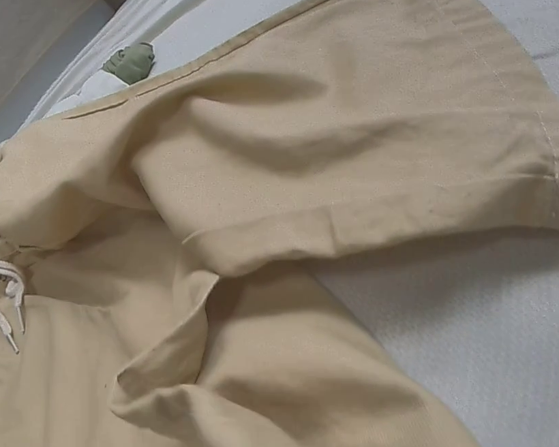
**What is the depth value of pixel column 146, row 12? Answer in centimeters. A rough figure will do. Leave out the unit.**
69

**If I'm looking through this camera, how far away is pixel column 365, row 388? Answer in centimeters. A rough figure will do. Leave out the unit.**
9

**Where along the depth axis is pixel column 18, row 232, counting from the camera? Answer in centimeters. A rough figure will do. Leave out the unit.**
21

**Pixel column 328, row 394 vs pixel column 91, row 36: is the first one farther from the camera? Answer yes or no.**
no

**How far off is pixel column 40, row 420 from whoever took this picture? Answer in centimeters. A rough figure will do. Leave out the unit.**
16

**What's the 3D distance pixel column 40, row 420 to pixel column 365, row 388? Answer in centimeters. A rough figure will do. Leave out the unit.**
19

**How far is pixel column 151, row 110 from where the picture was taken? Answer in centimeters. A rough figure will do. Leave out the unit.**
16

